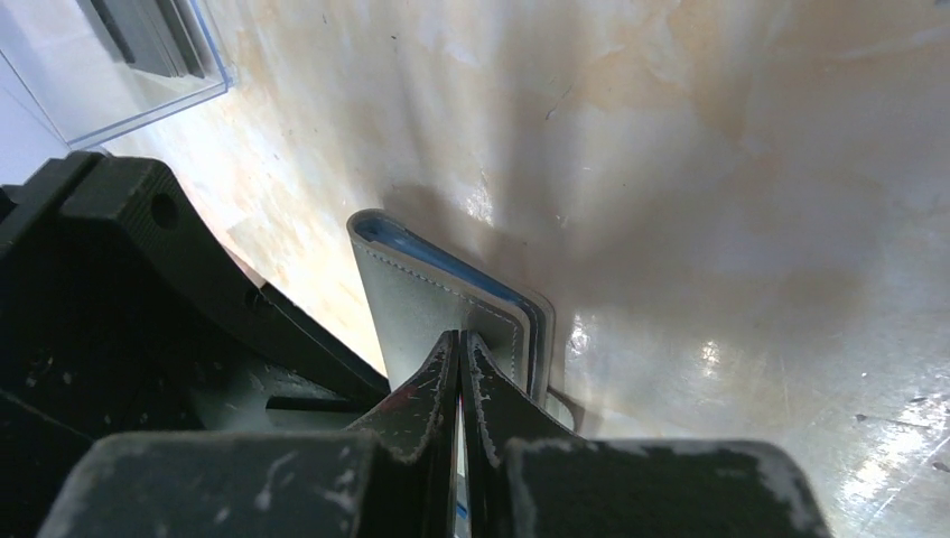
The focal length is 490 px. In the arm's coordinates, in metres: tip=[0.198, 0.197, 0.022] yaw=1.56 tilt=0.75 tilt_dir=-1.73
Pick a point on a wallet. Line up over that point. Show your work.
Wallet: at (434, 296)
Going straight down, the gripper lands at: (492, 313)
Error right in the image ≈ -0.012 m
Error up in the image ≈ 0.010 m
Image right, in the arm's axes = (cos(yaw), sin(yaw)) = (cos(1.56), sin(1.56)) = (0.011, 1.000)
Image up, in the arm's axes = (-sin(yaw), cos(yaw)) = (-1.000, 0.011)
Move = error right × image right + error up × image up = -0.012 × (0.011, 1.000) + 0.010 × (-1.000, 0.011) = (-0.010, -0.012) m
New position = tip + move = (0.198, 0.197) + (-0.010, -0.012) = (0.188, 0.185) m
Length of the move = √((-0.010)² + (-0.012)²) = 0.016 m
Lined up already (within 0.02 m)? 0.016 < 0.02, so yes
